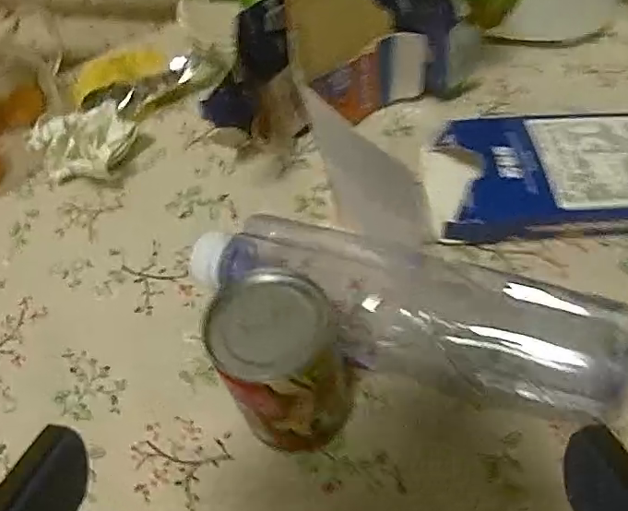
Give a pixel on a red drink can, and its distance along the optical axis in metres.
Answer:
[284, 362], 0.206 metres

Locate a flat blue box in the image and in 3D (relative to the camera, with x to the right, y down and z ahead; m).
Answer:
(579,178), at (0.158, -0.047, 0.311)

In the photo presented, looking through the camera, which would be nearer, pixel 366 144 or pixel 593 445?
pixel 593 445

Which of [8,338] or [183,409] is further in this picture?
[8,338]

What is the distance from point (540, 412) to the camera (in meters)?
0.260

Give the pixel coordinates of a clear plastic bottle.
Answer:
[441, 321]

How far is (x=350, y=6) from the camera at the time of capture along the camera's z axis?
1.022 feet

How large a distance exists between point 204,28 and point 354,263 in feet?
0.825

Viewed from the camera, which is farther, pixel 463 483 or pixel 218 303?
pixel 463 483

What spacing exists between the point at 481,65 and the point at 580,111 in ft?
0.296

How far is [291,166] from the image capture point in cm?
38.5

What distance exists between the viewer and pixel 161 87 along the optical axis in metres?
0.424

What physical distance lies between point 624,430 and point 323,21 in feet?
0.906

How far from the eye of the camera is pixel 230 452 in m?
0.271

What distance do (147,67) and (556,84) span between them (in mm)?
333

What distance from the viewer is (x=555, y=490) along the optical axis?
23.5 centimetres

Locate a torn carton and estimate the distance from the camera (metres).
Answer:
(367, 53), 0.346 metres

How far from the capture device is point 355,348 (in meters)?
0.286

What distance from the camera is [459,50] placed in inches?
13.80

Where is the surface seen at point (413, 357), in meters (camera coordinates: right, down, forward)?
(0.050, 0.051, 0.279)

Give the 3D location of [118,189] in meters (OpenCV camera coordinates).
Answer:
(-0.142, -0.049, 0.395)
